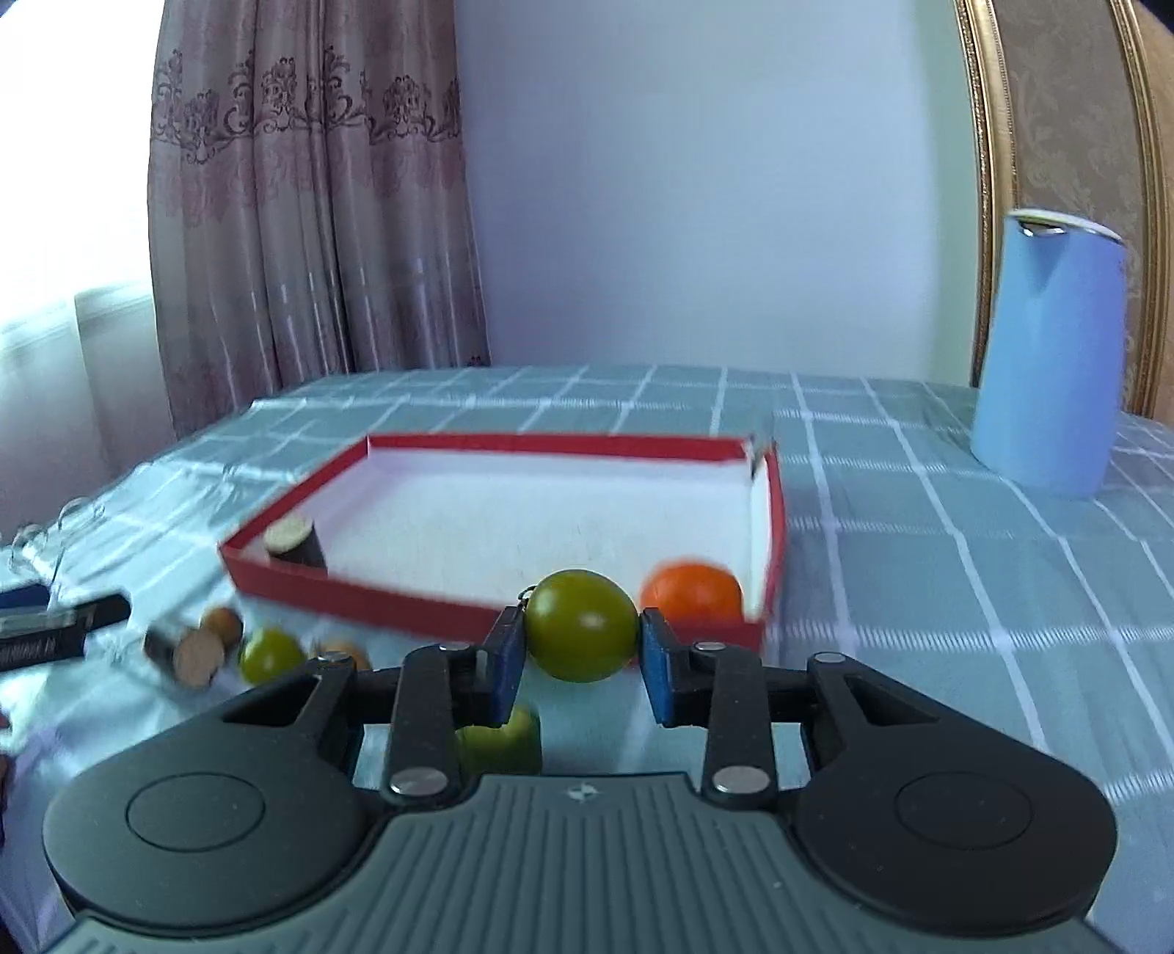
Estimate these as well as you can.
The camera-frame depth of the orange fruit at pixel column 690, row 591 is 225 millimeters.
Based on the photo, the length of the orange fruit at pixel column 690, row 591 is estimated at 44 millimeters.
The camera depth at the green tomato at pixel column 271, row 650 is 218 millimeters.
